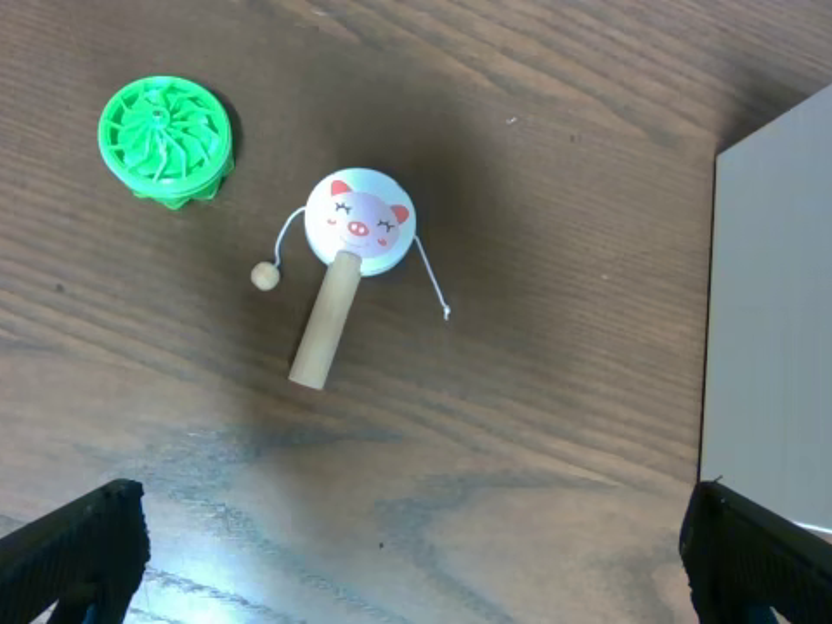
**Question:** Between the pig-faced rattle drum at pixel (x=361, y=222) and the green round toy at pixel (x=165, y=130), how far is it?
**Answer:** ~8.8 centimetres

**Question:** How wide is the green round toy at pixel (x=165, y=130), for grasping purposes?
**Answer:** ~5.1 centimetres

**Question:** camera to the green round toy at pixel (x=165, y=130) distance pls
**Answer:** ~22.6 centimetres

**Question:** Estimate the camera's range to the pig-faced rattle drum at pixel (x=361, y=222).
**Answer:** ~25.0 centimetres

